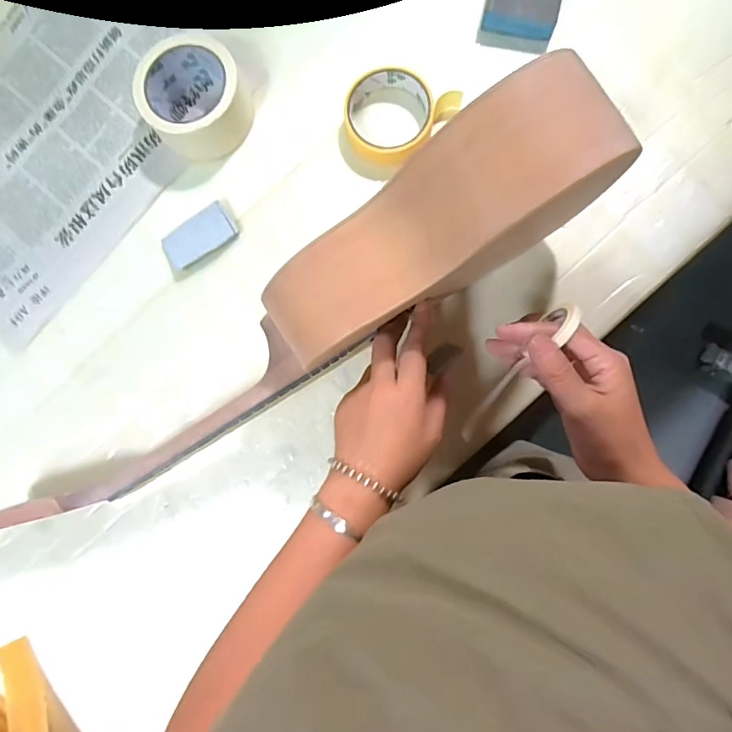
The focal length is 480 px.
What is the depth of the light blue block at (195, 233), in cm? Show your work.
Edges: (166, 259), (233, 214)
Actual span ≈ 7.9 cm
Apparent span = √((233 − 166)² + (259 − 214)²) = 81 px
Depth = focal length × actual span / apparent span = 480 × 7.9 / 81 = 46.8 cm
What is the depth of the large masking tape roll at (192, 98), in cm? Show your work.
Edges: (196, 35), (195, 162)
Actual span ≈ 12.4 cm
Apparent span = √((196 − 195)² + (162 − 35)²) = 127 px
Depth = focal length × actual span / apparent span = 480 × 12.4 / 127 = 46.9 cm
